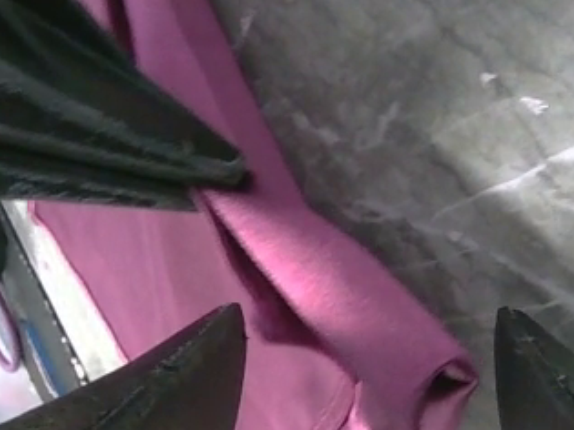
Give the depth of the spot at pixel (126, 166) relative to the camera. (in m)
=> 0.140
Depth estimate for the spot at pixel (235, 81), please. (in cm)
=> 19.7
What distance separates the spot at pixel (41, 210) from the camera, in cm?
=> 41.8
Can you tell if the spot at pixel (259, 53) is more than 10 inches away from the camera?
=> nope
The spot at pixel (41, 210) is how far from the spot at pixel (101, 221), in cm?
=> 9.2
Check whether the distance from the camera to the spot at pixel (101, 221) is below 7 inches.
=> nope
